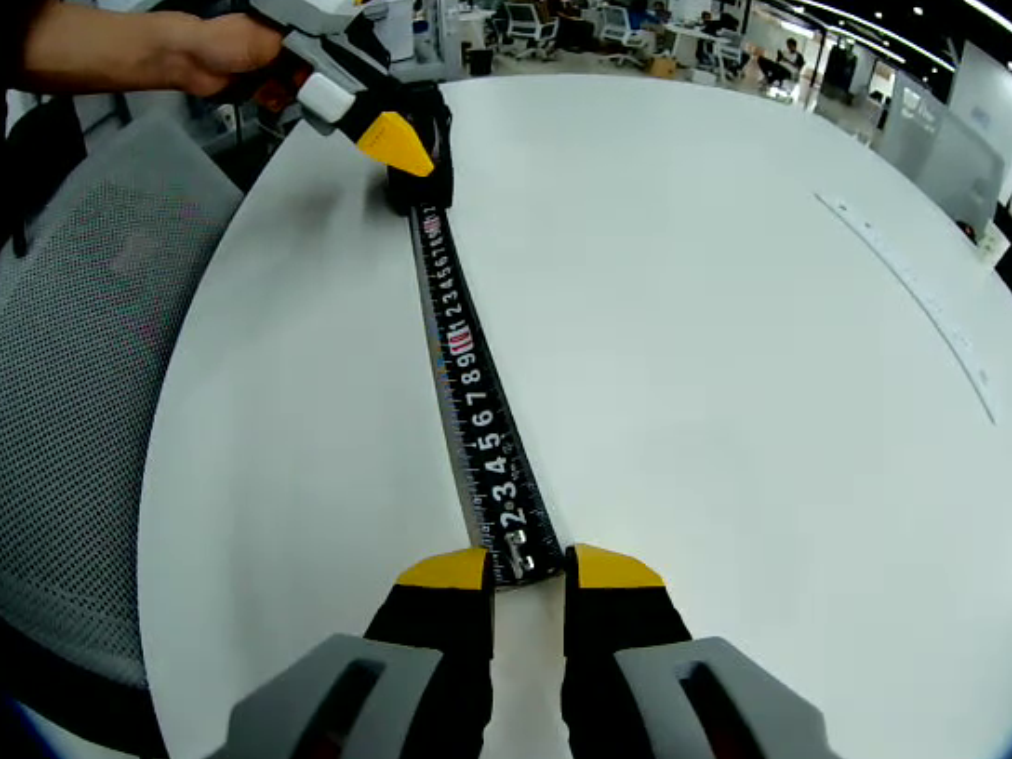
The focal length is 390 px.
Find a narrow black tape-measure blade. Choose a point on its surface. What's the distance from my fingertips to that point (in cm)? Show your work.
Where the fingertips would meet: at (542, 533), depth ≈ 12.5 cm
Narrow black tape-measure blade: at (508, 519), depth ≈ 12.1 cm
Ahead = object depth - fingertip depth = 12.1 - 12.5 = -0.4 cm
Right of the fingertips ≈ -1.1 cm
Down from the fingertips ≈ -0.7 cm
Total distance = √(ahead² + right² + down²) = √((-0.4)² + (-1.1)² + (-0.7)²) = 1.4 cm
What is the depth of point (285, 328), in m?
0.190
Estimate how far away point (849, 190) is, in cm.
34.7
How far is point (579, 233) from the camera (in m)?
0.240
